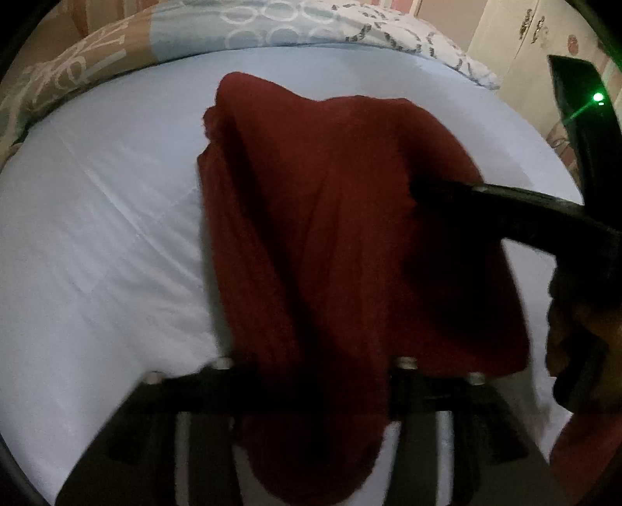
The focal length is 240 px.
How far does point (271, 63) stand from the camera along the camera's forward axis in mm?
349

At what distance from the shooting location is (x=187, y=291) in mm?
146

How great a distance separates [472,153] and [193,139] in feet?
1.28

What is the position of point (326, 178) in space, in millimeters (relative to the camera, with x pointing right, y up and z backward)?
(9, 45, -135)

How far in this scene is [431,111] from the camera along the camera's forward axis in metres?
0.33

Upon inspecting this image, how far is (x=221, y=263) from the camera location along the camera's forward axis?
0.12 metres

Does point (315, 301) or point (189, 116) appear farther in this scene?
point (189, 116)

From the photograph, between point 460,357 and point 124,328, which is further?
point 124,328

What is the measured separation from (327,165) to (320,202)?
2.6cm

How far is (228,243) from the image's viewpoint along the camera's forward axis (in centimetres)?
12.1

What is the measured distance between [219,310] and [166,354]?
0.159 ft

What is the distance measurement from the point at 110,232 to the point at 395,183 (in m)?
0.23

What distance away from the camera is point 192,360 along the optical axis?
126mm

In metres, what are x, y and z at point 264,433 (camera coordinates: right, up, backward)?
(-0.020, -0.077, -0.081)

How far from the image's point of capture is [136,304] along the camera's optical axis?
13.5 cm

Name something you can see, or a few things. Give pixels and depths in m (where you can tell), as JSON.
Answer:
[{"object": "dark red garment", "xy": [350, 234], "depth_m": 0.128}, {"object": "pale blue bedsheet", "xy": [97, 234]}]

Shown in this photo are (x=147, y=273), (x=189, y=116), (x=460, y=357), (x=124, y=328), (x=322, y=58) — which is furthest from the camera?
(x=322, y=58)

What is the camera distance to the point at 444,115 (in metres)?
0.34
